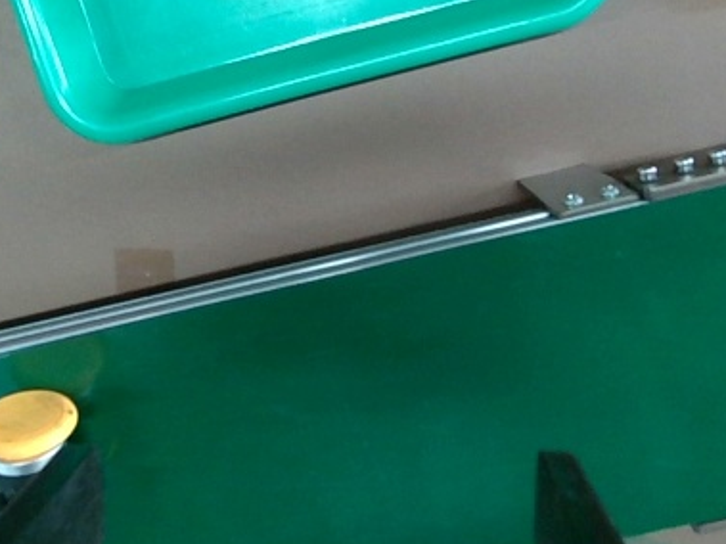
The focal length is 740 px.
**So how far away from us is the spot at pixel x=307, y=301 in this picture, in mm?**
Depth: 298 millimetres.

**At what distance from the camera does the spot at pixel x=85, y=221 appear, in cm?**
It's about 36.2 centimetres away.

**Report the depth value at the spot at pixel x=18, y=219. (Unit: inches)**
Looks like 14.2 inches.

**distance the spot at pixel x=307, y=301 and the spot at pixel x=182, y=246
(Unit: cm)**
Somewhere around 9.8 centimetres.

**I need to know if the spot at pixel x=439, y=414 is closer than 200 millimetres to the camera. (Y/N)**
N

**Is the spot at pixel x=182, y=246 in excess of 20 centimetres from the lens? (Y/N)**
Y

